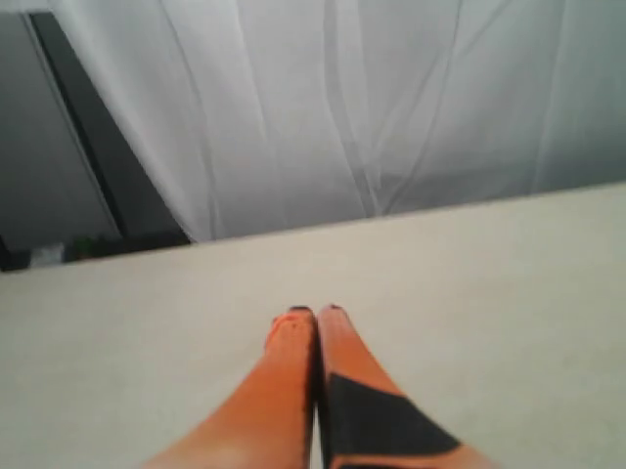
- Could you estimate how far the point at (448, 393) is from the camera?
- ~445 mm
- what is distance of the point at (564, 170) to the camera
- ~766 mm
- What distance separates the point at (562, 215) from the camera?
- ~648 mm
